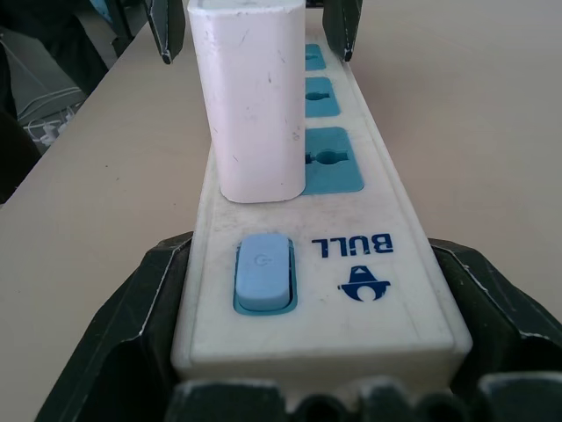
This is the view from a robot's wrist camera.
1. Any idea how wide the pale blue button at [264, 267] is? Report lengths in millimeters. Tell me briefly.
About 10 mm.
